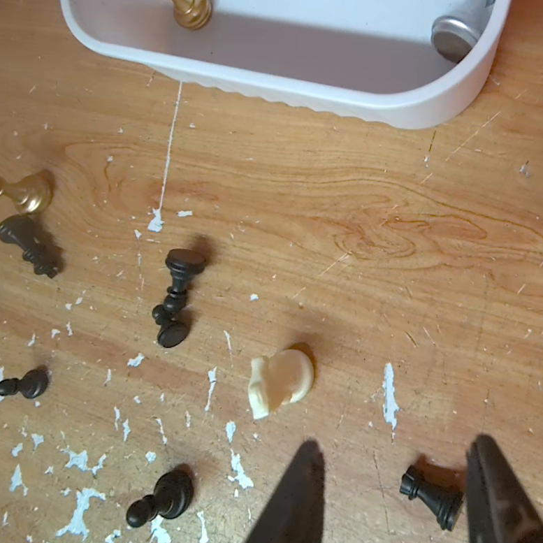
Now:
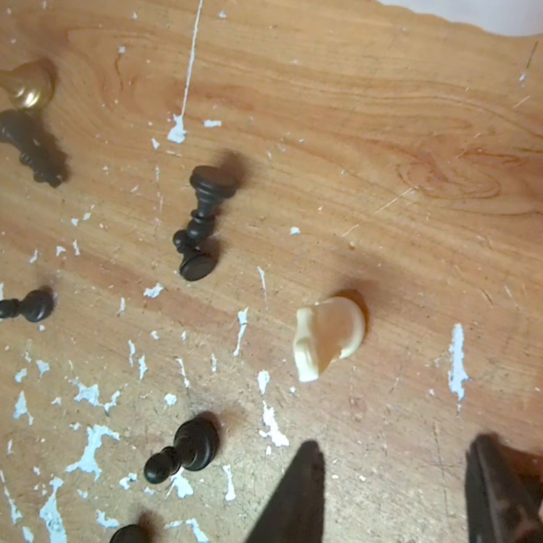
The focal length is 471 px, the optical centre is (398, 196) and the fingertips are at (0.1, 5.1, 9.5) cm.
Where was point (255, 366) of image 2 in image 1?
[223, 418]
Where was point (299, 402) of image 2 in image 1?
[261, 446]
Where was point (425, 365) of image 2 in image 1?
[364, 401]
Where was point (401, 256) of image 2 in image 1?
[340, 310]
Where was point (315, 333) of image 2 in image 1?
[265, 377]
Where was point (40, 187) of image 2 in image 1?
[39, 279]
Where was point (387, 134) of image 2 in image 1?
[325, 211]
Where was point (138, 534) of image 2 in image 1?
out of view
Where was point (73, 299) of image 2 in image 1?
[66, 375]
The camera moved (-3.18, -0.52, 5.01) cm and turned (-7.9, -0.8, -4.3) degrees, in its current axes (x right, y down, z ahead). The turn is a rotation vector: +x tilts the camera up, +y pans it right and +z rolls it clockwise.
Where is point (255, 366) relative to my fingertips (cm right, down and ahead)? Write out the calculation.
Same point in image 1: (223, 418)
Lens distortion: small, but non-square pixels can throw off triangulation
Depth ≈ 22.2 cm
Right of the camera ≈ -6.7 cm
Down from the camera ≈ 7.5 cm
From the fingertips = (right, down, depth) − fingertips = (-6.7, 7.5, 22.2) − (0.1, 5.1, 9.5) = (-6.8, 2.4, 12.7) cm
If I closed now, would that point be between the fingertips? no
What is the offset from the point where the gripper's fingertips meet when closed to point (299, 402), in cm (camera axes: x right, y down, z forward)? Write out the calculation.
Same point in image 1: (261, 446)
Lens distortion: small, but non-square pixels can throw off triangulation
Depth ≈ 21.5 cm
Right of the camera ≈ -4.5 cm
Down from the camera ≈ 8.8 cm
From the fingertips = (right, down, depth) − fingertips = (-4.5, 8.8, 21.5) − (0.1, 5.1, 9.5) = (-4.6, 3.7, 12.0) cm
If I closed now, would that point be between the fingertips? no
